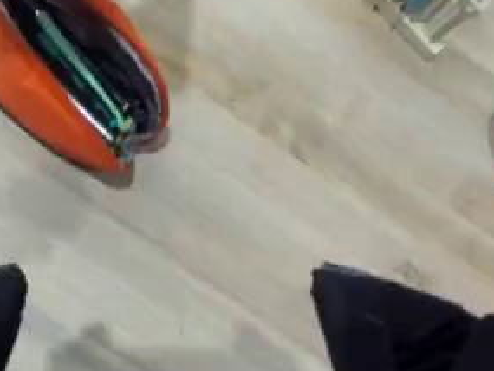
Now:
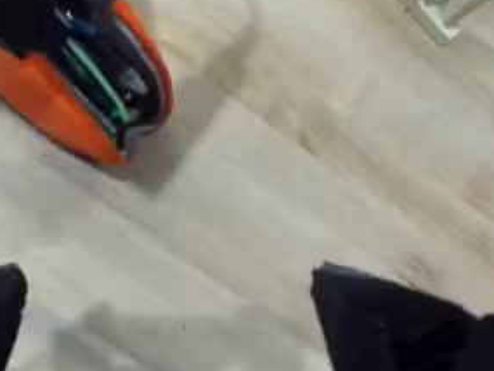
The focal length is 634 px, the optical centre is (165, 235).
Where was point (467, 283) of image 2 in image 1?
[456, 288]
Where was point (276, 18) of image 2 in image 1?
[268, 33]
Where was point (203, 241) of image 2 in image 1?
[199, 248]
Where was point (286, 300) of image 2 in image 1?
[283, 306]
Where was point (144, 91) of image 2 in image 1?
[141, 101]
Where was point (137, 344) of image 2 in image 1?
[135, 349]
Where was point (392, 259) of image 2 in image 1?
[385, 264]
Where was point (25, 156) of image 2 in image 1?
[24, 165]
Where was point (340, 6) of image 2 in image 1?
[329, 22]
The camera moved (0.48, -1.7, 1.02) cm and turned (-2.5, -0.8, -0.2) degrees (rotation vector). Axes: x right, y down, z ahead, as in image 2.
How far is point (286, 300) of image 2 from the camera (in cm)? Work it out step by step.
Match in image 1: (283, 306)
Lens distortion: small
With the camera's turn undone = (283, 306) rotated by (2.5, 0.8, 0.2) degrees = (292, 279)
Disparity in y = 279 − 300 = -21 px
Pixels from centre = 279 − 235 = 44 px
Depth = (focal length × move down − pixels from centre × move ahead) ÷ disparity = (634 × (-1.7) − 44 × 1.02) ÷ (-21) = (-1077.8 − 44.88) ÷ (-21) = -1122.68 ÷ (-21) = 53.5 cm
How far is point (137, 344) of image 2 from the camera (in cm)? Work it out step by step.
Match in image 1: (135, 349)
Lens distortion: small
With the camera's turn undone = (135, 349) rotated by (2.5, 0.8, 0.2) degrees = (144, 321)
Disparity in y = 321 − 344 = -23 px
Pixels from centre = 321 − 235 = 86 px
Depth = (focal length × move down − pixels from centre × move ahead) ÷ disparity = (634 × (-1.7) − 86 × 1.02) ÷ (-23) = (-1077.8 − 87.72) ÷ (-23) = -1165.52 ÷ (-23) = 50.7 cm
